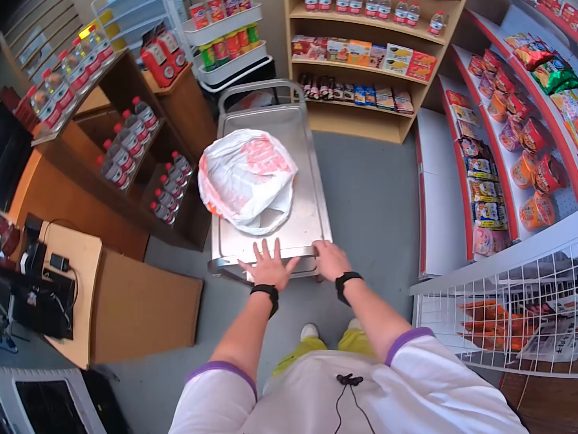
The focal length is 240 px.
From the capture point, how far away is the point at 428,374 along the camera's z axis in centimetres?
20.8

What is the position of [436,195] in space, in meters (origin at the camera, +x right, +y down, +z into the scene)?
(0.982, -0.154, 1.401)

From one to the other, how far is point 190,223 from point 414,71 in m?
1.730

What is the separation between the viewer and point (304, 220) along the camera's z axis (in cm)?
84.5

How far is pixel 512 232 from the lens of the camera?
59.1 centimetres

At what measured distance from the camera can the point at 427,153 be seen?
5.266 ft

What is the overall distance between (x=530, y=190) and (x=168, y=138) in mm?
1714

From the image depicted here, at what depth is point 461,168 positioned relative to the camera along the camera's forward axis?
43.13 inches

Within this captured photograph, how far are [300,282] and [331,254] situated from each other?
112.9 centimetres

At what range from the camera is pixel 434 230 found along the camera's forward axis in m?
1.326

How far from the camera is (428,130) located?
1.612m

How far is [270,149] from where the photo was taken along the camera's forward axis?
0.947 meters

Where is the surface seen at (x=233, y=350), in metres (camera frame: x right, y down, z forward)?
(-0.090, 0.204, 0.325)

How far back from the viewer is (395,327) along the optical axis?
0.336m

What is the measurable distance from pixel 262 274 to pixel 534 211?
91.9 centimetres

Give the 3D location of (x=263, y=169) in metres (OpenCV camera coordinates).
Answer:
(-0.098, -0.183, 0.911)
